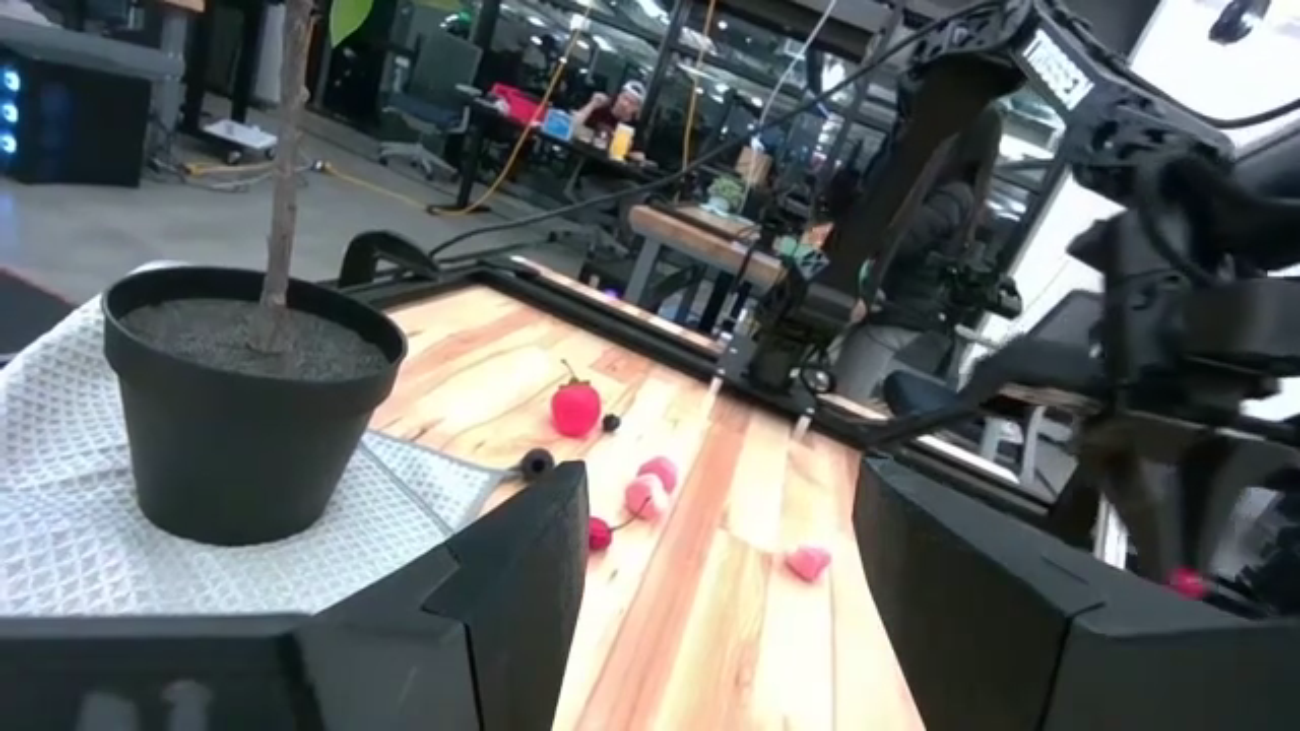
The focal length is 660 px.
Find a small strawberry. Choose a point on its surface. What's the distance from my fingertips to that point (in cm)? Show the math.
Where the fingertips would meet: pixel (717, 486), depth ~ 11.0 cm
Small strawberry: pixel (575, 403), depth ~ 52.8 cm
Ahead = object depth - fingertip depth = 52.8 - 11.0 = 41.8 cm
Right of the fingertips ~ -7.5 cm
Down from the fingertips ~ 0.6 cm
Straight-line distance = sqrt(ahead**2 + right**2 + down**2) = sqrt(41.8**2 + (-7.5)**2 + 0.6**2) = 42.5 cm
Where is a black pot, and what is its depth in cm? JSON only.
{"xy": [240, 437], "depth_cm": 27.1}
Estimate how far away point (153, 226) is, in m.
2.504
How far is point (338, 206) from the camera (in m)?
3.561
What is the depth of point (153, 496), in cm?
28.9
